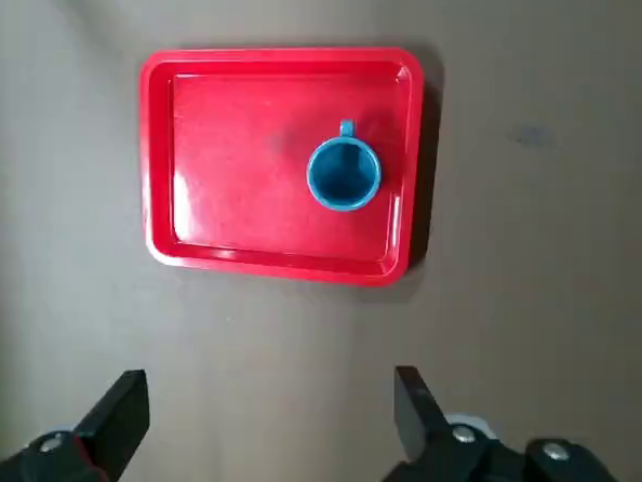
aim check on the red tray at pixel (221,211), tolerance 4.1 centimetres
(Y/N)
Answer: N
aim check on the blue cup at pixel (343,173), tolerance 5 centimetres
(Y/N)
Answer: N
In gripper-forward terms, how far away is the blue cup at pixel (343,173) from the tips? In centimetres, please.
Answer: Roughly 35.1 centimetres ahead of the tips.
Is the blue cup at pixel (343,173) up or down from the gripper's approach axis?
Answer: It's up in the gripper's frame.
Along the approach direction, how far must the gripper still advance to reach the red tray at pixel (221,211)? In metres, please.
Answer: Roughly 0.393 metres.
